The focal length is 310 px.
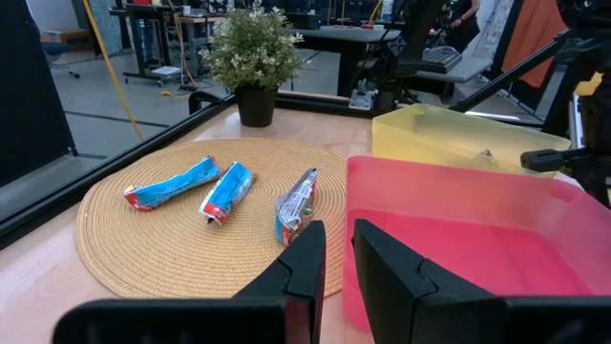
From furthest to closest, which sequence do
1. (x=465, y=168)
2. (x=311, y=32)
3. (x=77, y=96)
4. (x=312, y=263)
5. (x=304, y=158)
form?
(x=77, y=96) > (x=311, y=32) > (x=304, y=158) > (x=465, y=168) > (x=312, y=263)

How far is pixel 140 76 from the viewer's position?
3695 mm

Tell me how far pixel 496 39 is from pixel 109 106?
17.455 feet

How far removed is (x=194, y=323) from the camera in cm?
3.6

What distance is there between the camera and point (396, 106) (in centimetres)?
72.8

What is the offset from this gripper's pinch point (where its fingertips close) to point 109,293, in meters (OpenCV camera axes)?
(-0.174, 0.078, 0.142)

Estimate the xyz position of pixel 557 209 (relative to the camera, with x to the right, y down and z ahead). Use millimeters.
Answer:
(277, 38, 340)

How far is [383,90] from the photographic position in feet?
2.29

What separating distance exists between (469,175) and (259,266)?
0.833ft

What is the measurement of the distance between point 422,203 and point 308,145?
238mm

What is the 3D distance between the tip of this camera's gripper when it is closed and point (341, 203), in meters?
0.29

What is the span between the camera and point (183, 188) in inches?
14.80

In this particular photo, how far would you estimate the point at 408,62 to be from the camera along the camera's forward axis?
63.1cm

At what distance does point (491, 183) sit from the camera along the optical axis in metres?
0.35

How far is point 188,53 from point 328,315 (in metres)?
4.11

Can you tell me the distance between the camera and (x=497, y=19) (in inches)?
182.09

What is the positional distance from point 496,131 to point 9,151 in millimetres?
2270

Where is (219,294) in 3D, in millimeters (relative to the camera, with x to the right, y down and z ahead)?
(-75, 100, 258)

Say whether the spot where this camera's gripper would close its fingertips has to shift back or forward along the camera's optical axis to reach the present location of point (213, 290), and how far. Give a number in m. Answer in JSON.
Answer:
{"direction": "forward", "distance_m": 0.151}

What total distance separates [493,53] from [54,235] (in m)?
5.76

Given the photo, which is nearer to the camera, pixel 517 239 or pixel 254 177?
pixel 517 239

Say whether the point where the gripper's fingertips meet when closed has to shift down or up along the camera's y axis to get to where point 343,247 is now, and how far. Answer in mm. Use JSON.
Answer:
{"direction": "down", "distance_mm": 56}

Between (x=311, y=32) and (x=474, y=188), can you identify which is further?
(x=311, y=32)

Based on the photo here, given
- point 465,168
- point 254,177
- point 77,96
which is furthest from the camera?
point 77,96

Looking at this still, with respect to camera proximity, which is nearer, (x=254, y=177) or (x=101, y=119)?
(x=254, y=177)

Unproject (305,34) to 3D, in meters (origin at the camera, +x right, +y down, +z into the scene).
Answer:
(-0.011, -0.495, 1.087)

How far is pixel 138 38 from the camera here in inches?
140.09
